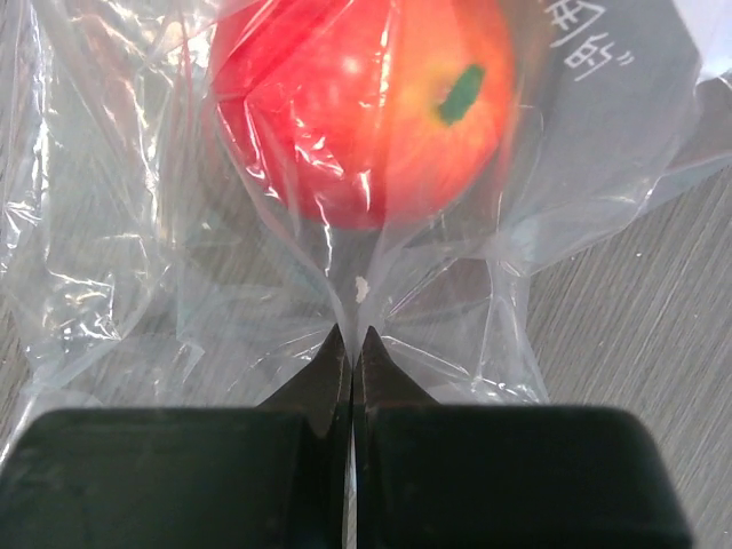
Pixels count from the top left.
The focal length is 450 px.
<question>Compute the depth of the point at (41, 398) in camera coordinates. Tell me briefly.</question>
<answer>It's about 16.1cm away.</answer>
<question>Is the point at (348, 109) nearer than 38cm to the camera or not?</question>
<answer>yes</answer>
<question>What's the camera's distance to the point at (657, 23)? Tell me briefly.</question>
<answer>18.2cm from the camera.</answer>
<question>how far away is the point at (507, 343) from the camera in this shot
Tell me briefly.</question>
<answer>That's 19.8cm.</answer>
